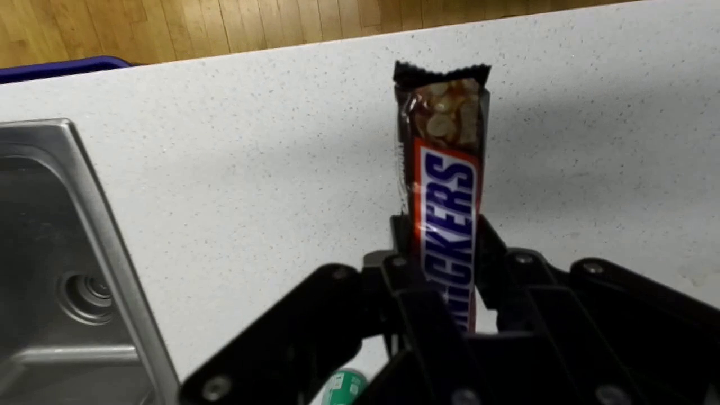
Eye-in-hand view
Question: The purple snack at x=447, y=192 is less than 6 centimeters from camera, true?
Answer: No.

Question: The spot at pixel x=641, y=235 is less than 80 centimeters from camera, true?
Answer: Yes.

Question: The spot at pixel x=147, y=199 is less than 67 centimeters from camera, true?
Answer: Yes.

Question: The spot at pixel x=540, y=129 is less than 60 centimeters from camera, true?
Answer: Yes.

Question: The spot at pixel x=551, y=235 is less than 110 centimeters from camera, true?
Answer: Yes.

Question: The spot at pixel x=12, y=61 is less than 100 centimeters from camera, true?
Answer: No.

